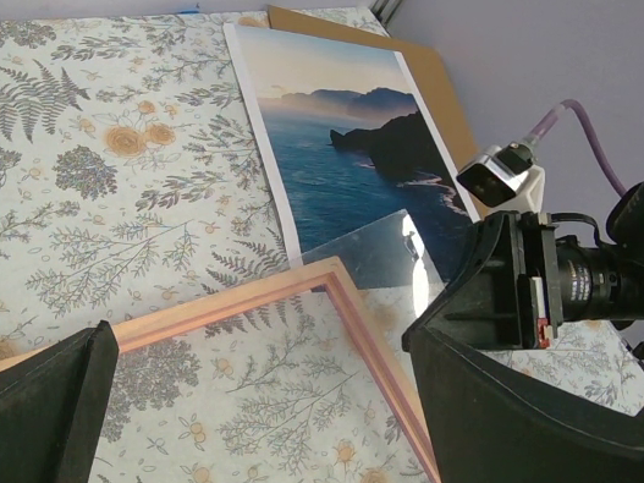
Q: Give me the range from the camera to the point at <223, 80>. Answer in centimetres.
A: 63.9 cm
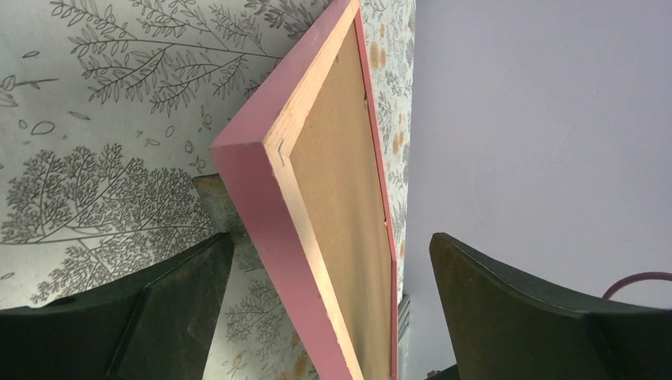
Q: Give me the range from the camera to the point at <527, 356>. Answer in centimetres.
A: 7.5 cm
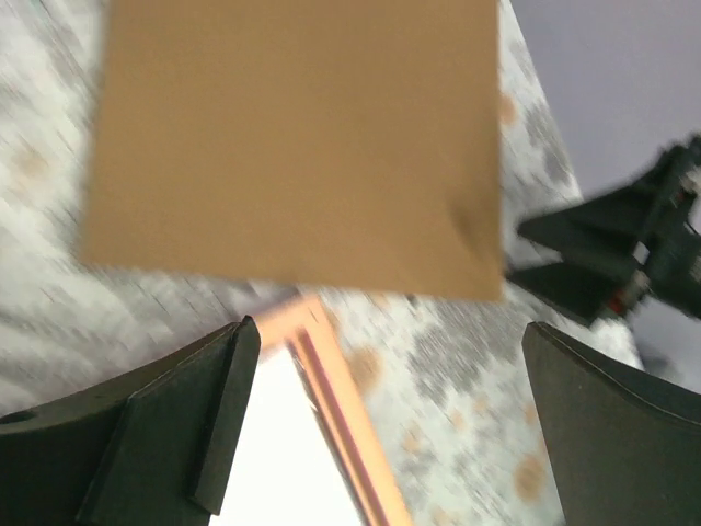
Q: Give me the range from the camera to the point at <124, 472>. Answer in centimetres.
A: 8.1 cm
